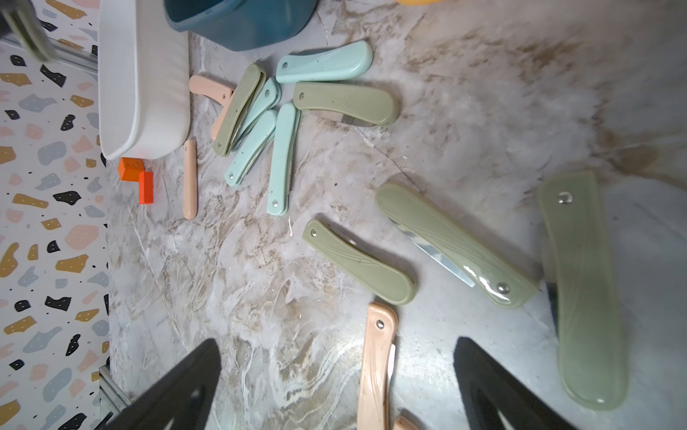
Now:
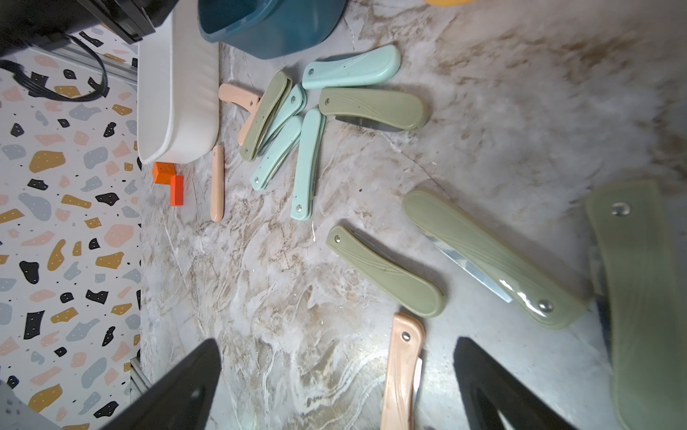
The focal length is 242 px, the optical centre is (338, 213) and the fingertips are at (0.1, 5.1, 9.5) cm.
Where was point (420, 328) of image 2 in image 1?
[393, 315]
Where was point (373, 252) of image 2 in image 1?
[348, 245]
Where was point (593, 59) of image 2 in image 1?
[543, 61]
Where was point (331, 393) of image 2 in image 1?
[310, 385]
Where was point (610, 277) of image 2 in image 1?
[557, 259]
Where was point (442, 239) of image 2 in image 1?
[413, 230]
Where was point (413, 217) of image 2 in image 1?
[386, 210]
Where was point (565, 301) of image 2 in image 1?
[520, 283]
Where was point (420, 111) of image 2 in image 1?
[391, 106]
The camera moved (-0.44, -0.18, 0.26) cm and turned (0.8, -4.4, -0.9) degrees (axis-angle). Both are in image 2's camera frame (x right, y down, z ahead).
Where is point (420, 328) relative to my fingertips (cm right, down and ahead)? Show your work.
Same point in image 1: (393, 315)
Lens distortion: small
Corrected for the turn = (393, 315) rotated by (-0.8, 4.4, 0.9) degrees = (412, 322)
Shift in x = 412 − 420 = -8 px, too small to triangulate
Depth by eye ≈ 15.6 cm
Right of the camera ≈ 5.3 cm
Down from the camera ≈ 6.9 cm
Offset = (right, down, depth) − fingertips = (5.3, 6.9, 15.6) − (0.1, 5.1, 9.5) = (5.2, 1.8, 6.1) cm
Would closing now pinch that exact spot? no
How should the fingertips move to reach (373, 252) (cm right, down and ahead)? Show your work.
Same point in image 1: (348, 245)
Lens distortion: small
Corrected for the turn = (348, 245) rotated by (-0.8, 4.4, 0.9) degrees = (366, 249)
Shift in x = 366 − 373 = -7 px, too small to triangulate
Depth by eye ≈ 17.6 cm
Right of the camera = (x − centre x) × depth ÷ focal length = (373 − 338) × 17.6 ÷ 242 = 2.5 cm
Down from the camera = (y − centre y) × depth ÷ focal length = (252 − 213) × 17.6 ÷ 242 = 2.8 cm
Offset = (right, down, depth) − fingertips = (2.5, 2.8, 17.6) − (0.1, 5.1, 9.5) = (2.4, -2.3, 8.1) cm
Would closing now pinch that exact spot? no
